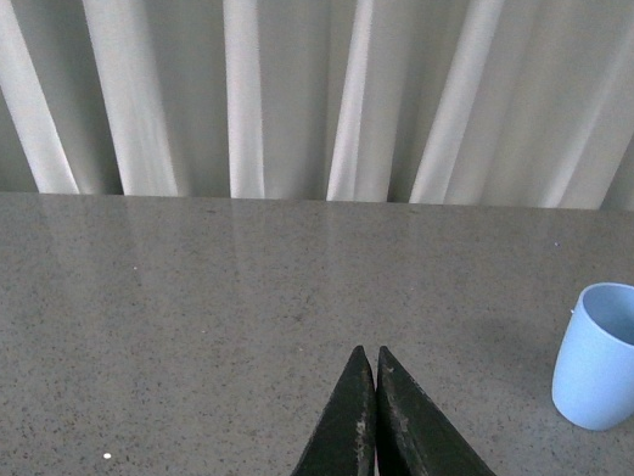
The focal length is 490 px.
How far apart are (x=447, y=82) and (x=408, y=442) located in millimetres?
574

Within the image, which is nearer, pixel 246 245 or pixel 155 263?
pixel 155 263

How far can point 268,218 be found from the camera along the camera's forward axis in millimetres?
647

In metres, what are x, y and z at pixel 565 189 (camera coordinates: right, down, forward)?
(0.344, -0.067, 0.672)

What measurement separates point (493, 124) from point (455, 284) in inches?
8.66

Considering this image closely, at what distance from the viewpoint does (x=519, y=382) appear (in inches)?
16.35

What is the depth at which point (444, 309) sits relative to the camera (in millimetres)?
498

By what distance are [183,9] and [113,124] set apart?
0.168 m

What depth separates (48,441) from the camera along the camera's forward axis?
35.2 centimetres

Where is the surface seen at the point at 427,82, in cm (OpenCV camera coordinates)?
(13.8, -19.3, 61.1)

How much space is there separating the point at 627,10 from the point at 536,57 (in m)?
0.099

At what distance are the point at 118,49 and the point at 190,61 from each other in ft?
0.271

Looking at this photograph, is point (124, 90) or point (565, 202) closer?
point (124, 90)

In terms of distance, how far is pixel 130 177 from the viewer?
0.670m

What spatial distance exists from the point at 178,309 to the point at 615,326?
0.391 metres

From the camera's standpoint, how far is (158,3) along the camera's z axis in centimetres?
55.1

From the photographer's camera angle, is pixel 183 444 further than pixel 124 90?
No

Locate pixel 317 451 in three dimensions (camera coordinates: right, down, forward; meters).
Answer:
(0.000, 0.031, 0.068)

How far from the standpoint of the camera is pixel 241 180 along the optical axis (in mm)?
672

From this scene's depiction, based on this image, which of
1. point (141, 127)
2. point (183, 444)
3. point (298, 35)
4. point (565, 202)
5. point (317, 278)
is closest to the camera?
point (183, 444)

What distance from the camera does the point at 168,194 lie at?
2.249ft

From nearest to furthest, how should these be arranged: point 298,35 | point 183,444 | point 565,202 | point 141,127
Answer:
point 183,444
point 298,35
point 141,127
point 565,202

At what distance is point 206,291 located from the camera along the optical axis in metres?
0.511
